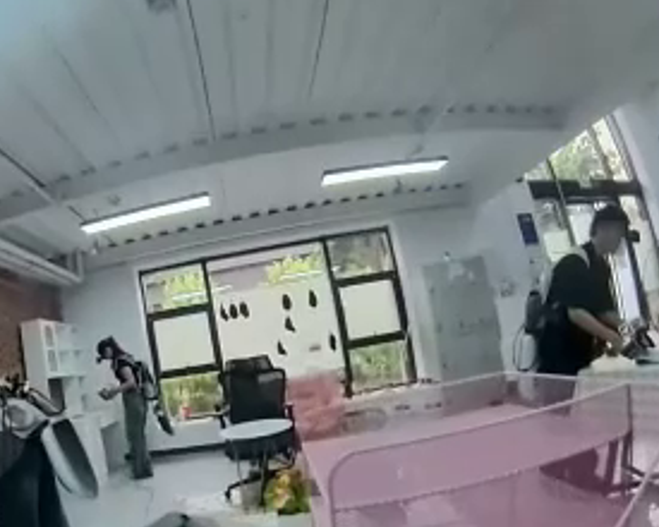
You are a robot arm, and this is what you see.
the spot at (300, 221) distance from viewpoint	479 centimeters
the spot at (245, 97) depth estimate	254 centimeters
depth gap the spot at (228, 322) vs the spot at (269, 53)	213 centimeters
